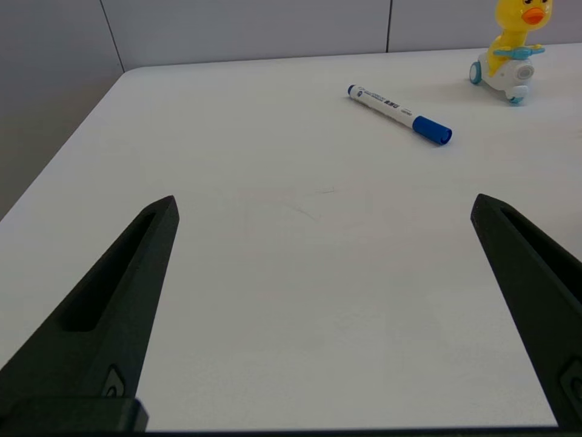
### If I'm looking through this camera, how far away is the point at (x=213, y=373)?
The point at (x=213, y=373) is at a depth of 215 mm.

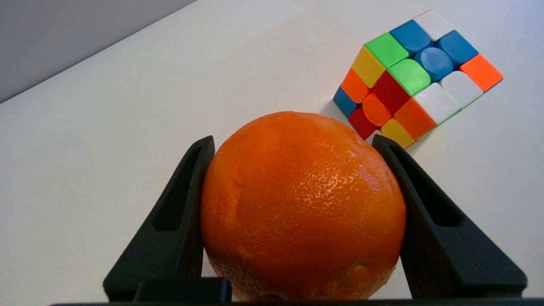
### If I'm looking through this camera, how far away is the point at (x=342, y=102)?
The point at (x=342, y=102) is at a depth of 186 mm.

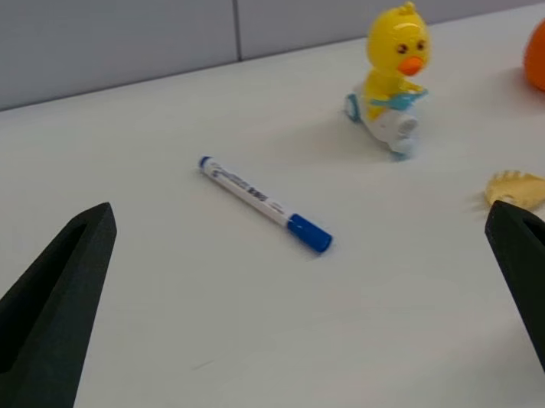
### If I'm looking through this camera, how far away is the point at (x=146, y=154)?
The point at (x=146, y=154) is at a depth of 486 mm.

